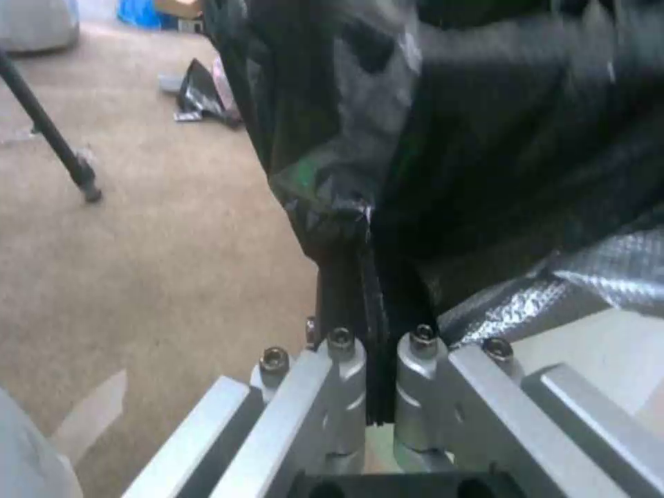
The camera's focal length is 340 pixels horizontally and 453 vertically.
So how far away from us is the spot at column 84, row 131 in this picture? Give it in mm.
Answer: About 864 millimetres.
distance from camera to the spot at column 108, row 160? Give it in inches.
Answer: Around 31.7 inches.
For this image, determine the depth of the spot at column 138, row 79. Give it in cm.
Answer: It's roughly 115.6 centimetres from the lens.
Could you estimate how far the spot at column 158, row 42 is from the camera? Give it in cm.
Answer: 146.2 centimetres, roughly.
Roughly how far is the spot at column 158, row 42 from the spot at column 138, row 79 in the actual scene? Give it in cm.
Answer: I'd say 39.6 centimetres.
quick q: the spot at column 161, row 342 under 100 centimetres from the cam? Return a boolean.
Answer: True
